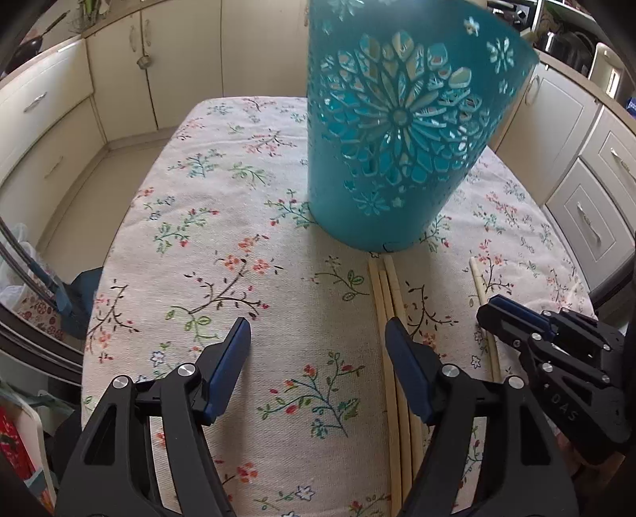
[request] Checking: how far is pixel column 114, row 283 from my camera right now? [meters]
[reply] 0.125
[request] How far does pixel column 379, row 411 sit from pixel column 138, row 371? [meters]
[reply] 0.134
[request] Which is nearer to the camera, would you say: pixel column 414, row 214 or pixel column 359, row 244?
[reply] pixel column 414, row 214
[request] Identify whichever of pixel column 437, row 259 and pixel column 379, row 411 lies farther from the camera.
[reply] pixel column 437, row 259
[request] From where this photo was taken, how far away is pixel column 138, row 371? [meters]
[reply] 0.099
